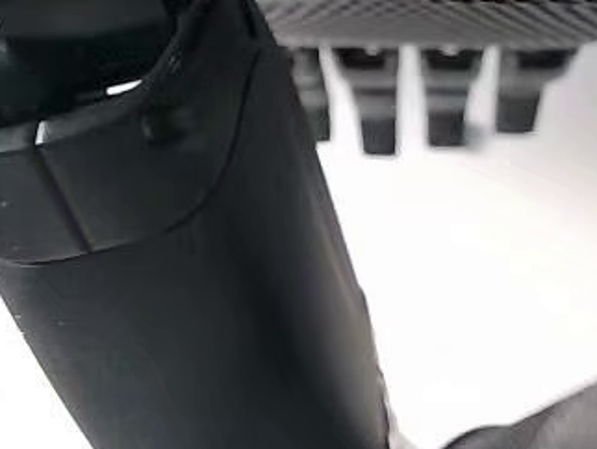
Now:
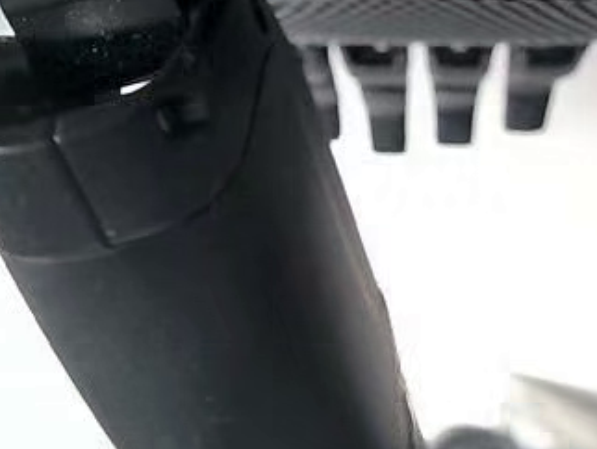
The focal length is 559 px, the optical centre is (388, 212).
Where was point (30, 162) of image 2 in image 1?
on the gripper
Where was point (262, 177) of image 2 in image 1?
on the gripper
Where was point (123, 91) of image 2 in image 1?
on the gripper
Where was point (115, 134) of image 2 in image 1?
on the gripper
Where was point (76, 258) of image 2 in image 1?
on the gripper
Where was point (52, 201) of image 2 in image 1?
on the gripper
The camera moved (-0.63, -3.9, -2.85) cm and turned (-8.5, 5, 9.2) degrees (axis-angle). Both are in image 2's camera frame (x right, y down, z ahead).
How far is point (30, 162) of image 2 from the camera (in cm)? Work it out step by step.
In image 1: it moves with the camera, so can't triangulate
Estimated depth ≈ 5.7 cm
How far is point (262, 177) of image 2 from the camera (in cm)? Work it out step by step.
In image 1: it moves with the camera, so can't triangulate
Estimated depth ≈ 6.9 cm
